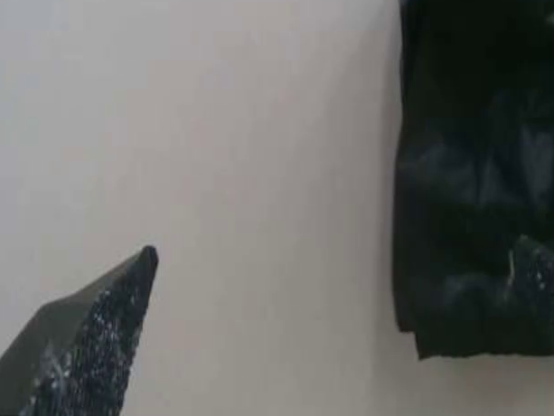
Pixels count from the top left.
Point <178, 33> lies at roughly 40.5 centimetres from the camera.
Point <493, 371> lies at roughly 46.5 centimetres from the camera.
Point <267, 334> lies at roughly 45.3 centimetres from the camera.
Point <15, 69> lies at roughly 41.9 centimetres from the camera.
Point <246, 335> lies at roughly 45.3 centimetres from the camera.
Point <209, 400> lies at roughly 47.0 centimetres from the camera.
